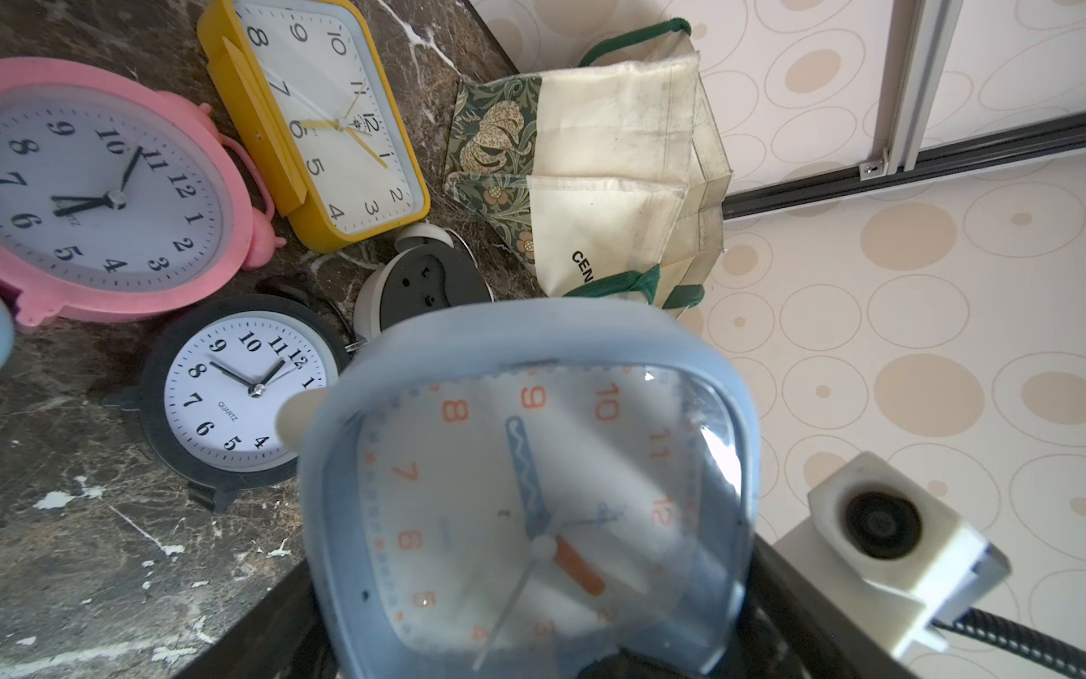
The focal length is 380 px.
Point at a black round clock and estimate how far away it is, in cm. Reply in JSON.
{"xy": [250, 349], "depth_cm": 22.6}
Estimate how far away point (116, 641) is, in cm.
19.4
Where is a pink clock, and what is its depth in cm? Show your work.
Location: (133, 224)
Endpoints: (142, 86), (142, 317)
Size in pixels = 317 - 86 = 231 px
True size ≈ 10.4 cm
Depth = focal length × true size / size in pixels = 380 × 10.4 / 231 = 17.1 cm
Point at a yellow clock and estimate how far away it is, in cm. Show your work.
Location: (296, 72)
Endpoints: (241, 137), (387, 83)
Size in pixels = √((387 - 241)² + (137 - 83)²) = 156 px
True size ≈ 10.9 cm
Depth = focal length × true size / size in pixels = 380 × 10.9 / 156 = 26.6 cm
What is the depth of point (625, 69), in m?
0.35
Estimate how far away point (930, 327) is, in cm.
52.5
